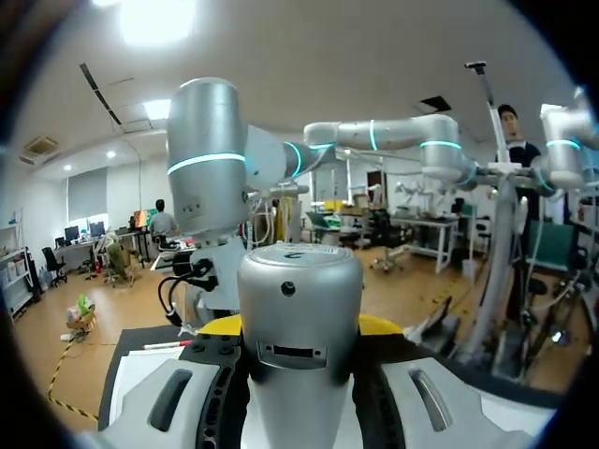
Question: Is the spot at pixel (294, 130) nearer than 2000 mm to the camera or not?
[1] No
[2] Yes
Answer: [1] No

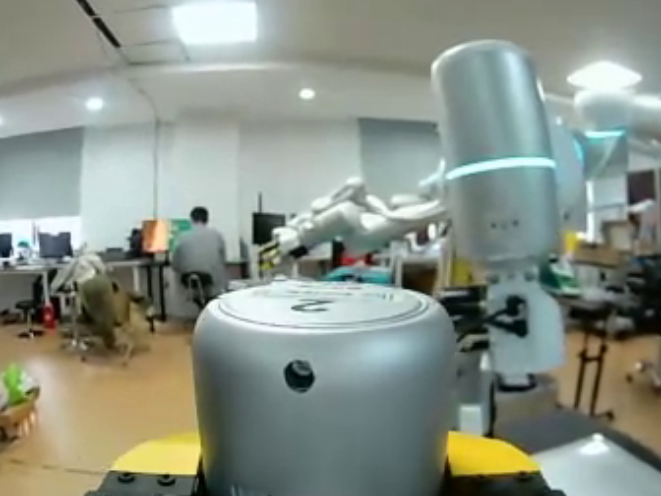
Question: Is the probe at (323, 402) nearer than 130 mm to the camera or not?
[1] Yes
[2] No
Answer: [1] Yes

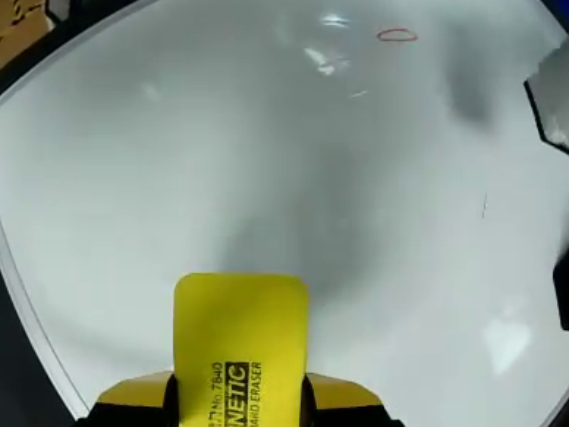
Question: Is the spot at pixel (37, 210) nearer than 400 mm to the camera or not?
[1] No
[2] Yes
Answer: [2] Yes

